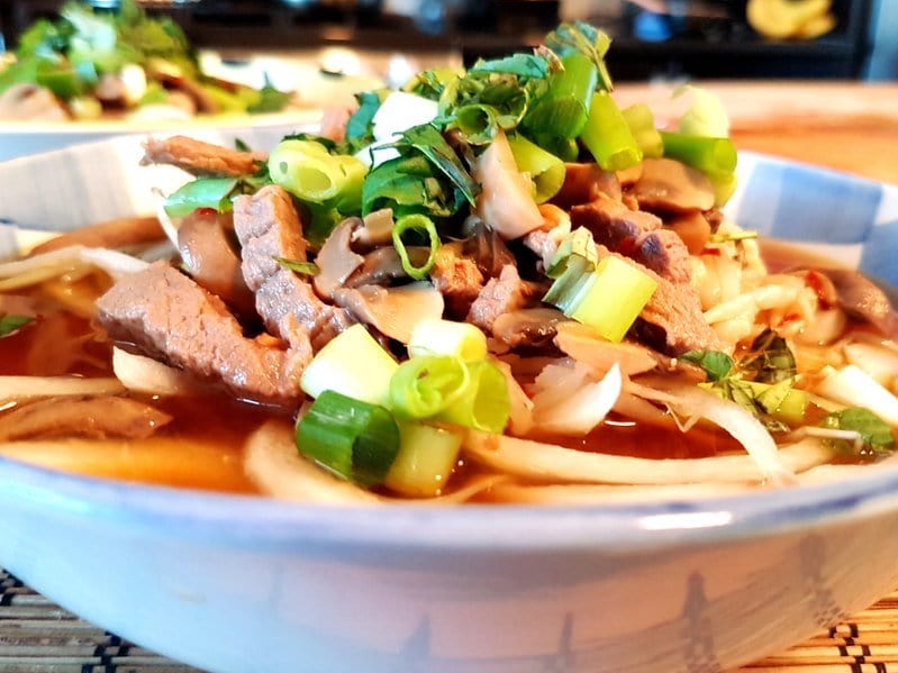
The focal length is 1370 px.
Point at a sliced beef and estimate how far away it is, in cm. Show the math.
Pixel: (201, 335)
Endpoints: (107, 292), (300, 391)
Size in pixels = √((300 - 107)² + (391 - 292)²) = 217 px
True size ≈ 4.1 cm
Depth = focal length × true size / size in pixels = 1370 × 4.1 / 217 = 25.9 cm
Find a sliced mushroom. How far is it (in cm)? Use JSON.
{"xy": [76, 419], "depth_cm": 24.4}
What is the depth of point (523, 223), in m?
0.26
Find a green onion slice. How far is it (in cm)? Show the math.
Pixel: (348, 438)
Endpoints: (302, 416), (395, 460)
Size in pixels = √((395 - 302)² + (460 - 416)²) = 103 px
True size ≈ 1.7 cm
Depth = focal length × true size / size in pixels = 1370 × 1.7 / 103 = 22.6 cm
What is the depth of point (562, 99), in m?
0.27
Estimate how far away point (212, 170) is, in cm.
29.1
